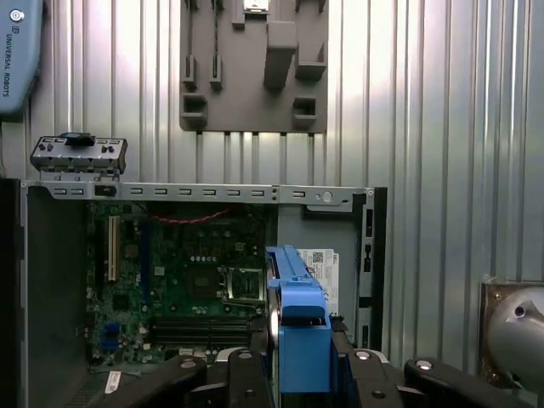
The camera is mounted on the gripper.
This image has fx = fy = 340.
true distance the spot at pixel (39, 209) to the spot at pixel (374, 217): 325 millimeters
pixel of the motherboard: (195, 281)
